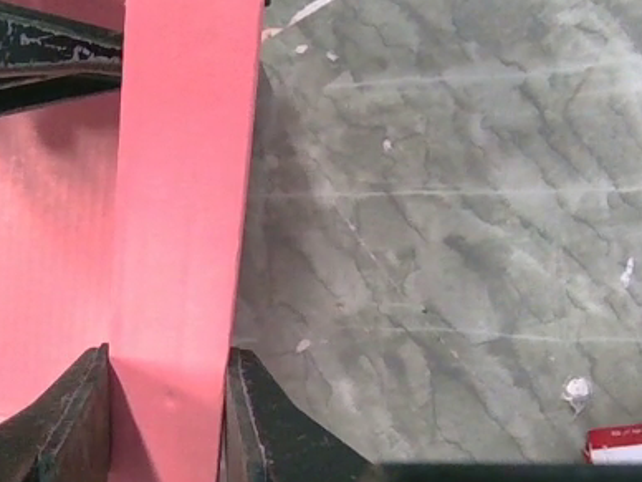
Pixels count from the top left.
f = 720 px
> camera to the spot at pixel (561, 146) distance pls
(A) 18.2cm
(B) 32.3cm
(A) 18.2cm
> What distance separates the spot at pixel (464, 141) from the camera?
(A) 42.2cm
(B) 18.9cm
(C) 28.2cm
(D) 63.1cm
(B) 18.9cm
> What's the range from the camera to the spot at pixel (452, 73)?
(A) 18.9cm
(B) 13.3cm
(A) 18.9cm
